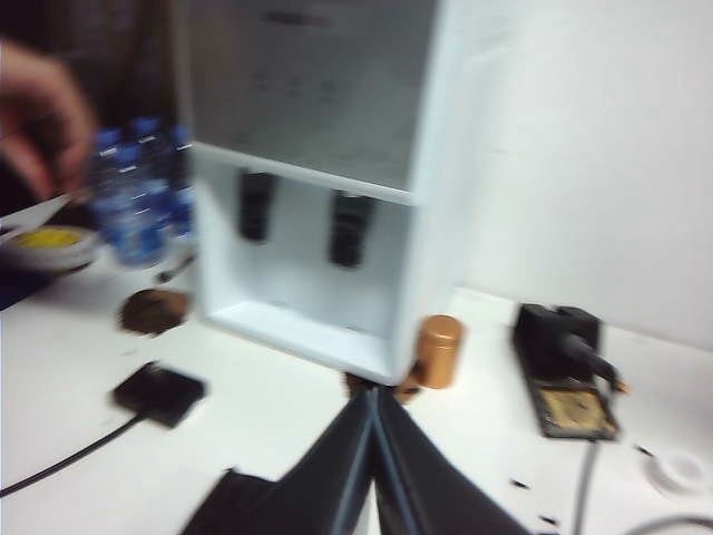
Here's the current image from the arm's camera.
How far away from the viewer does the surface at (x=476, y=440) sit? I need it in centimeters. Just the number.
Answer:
47.8
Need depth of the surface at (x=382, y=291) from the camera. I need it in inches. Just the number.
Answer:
20.6
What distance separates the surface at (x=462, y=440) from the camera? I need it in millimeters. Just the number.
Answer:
477
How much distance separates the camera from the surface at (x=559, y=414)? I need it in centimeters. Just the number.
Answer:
50.1
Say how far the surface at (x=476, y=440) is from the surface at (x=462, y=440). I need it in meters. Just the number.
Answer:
0.013
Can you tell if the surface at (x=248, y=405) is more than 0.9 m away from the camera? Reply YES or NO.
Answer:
NO.
